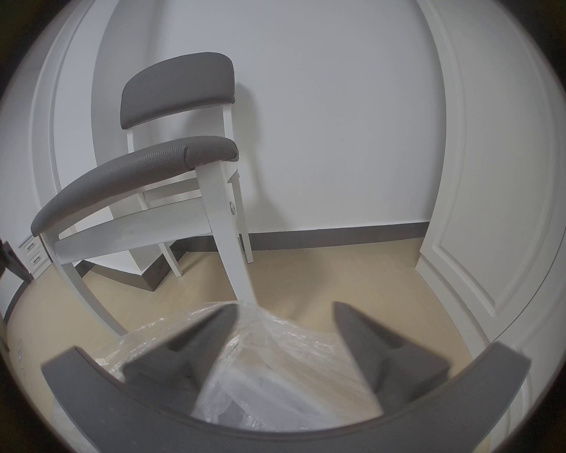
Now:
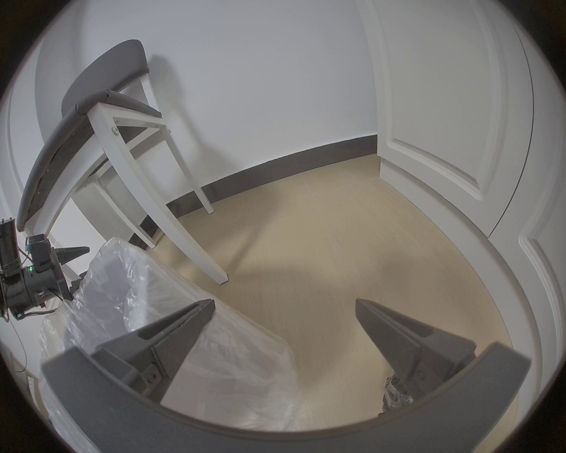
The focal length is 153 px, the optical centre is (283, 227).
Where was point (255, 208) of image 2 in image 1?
[300, 274]
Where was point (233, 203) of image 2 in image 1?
[275, 259]
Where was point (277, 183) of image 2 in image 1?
[321, 251]
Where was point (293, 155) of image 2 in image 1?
[343, 229]
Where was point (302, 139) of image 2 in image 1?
[355, 216]
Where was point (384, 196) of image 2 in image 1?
[418, 291]
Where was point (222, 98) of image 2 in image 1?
[296, 158]
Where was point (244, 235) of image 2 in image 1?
[290, 304]
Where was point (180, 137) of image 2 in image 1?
[242, 180]
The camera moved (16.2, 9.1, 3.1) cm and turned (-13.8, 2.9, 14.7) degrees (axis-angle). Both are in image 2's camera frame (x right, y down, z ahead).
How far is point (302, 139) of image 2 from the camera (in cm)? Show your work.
In image 1: (355, 216)
Lens distortion: too large to triangulate
Depth ≈ 56.6 cm
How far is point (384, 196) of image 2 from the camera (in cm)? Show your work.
In image 1: (418, 291)
Lens distortion: too large to triangulate
Depth ≈ 41.3 cm
